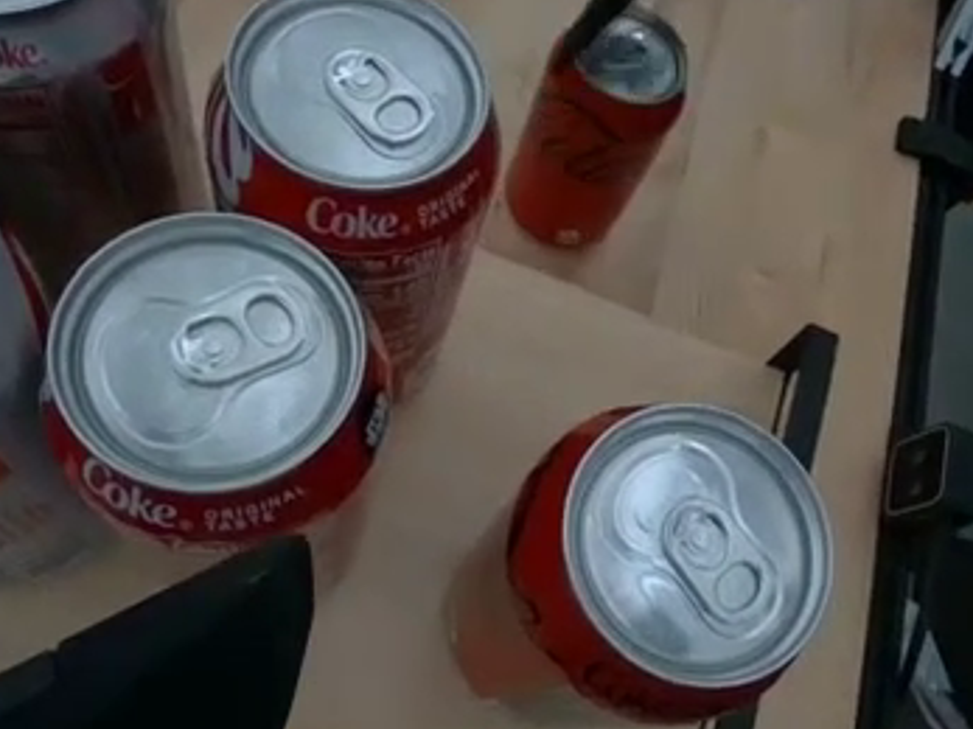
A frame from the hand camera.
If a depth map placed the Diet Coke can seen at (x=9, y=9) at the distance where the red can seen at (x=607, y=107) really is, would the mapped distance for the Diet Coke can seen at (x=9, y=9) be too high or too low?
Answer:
too high
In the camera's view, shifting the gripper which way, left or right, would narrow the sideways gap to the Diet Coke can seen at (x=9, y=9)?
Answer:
left
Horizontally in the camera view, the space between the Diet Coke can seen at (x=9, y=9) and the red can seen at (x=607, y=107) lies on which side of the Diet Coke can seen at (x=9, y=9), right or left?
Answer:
right
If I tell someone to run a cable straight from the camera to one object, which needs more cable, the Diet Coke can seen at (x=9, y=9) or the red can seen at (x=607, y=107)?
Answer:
the red can
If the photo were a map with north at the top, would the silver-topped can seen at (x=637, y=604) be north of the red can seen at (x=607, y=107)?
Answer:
no
